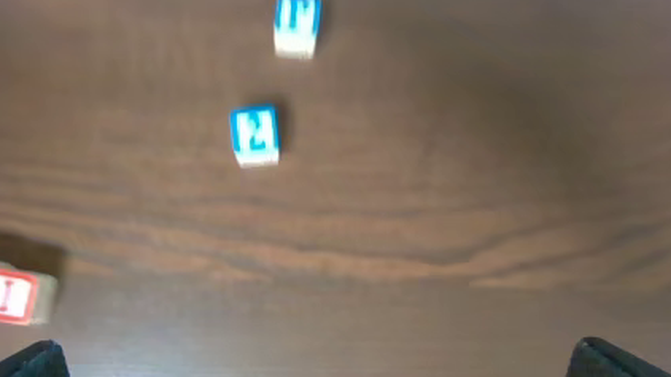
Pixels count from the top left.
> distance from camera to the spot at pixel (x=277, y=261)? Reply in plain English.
That's 0.357 meters.
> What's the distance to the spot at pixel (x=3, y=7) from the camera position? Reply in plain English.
I'd estimate 0.372 meters.
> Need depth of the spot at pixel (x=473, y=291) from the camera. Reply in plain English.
Roughly 0.366 meters.
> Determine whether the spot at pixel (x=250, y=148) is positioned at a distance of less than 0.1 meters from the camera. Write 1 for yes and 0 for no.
0
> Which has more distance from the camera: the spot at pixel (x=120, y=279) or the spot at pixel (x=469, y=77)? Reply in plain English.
The spot at pixel (x=469, y=77), it's more distant.
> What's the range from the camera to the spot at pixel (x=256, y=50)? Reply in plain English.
Close to 0.384 meters.
